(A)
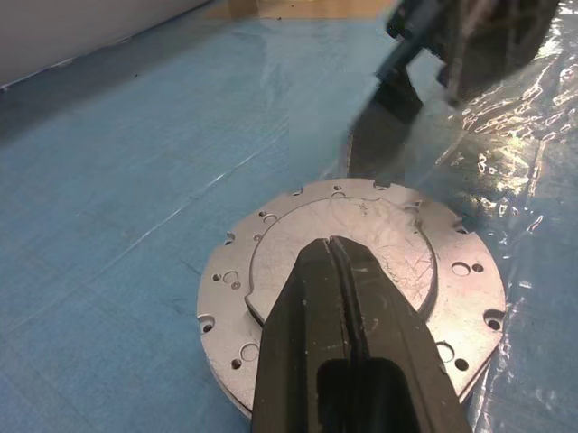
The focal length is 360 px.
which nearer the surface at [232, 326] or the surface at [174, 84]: surface at [232, 326]
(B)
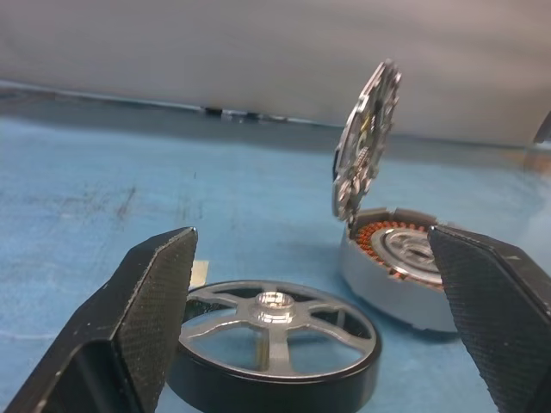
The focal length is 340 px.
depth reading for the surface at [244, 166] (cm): 42.4
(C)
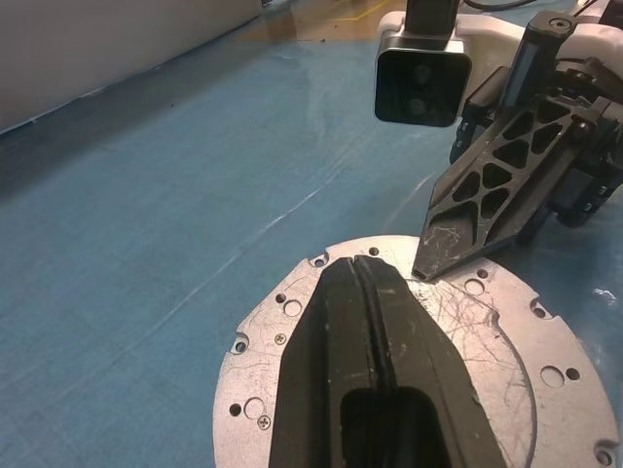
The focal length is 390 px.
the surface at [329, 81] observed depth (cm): 38.4
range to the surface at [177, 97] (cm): 44.1
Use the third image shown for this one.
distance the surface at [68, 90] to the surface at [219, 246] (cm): 45.8
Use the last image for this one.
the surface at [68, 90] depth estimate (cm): 51.9
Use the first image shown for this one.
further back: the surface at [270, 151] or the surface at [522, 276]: surface at [270, 151]
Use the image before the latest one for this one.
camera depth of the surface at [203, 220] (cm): 28.9
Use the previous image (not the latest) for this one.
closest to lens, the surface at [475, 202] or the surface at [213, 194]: surface at [213, 194]
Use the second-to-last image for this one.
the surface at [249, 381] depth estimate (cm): 11.9
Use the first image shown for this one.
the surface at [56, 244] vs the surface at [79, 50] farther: surface at [79, 50]
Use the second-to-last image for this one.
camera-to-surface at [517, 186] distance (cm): 53.4
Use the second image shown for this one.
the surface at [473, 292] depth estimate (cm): 8.0
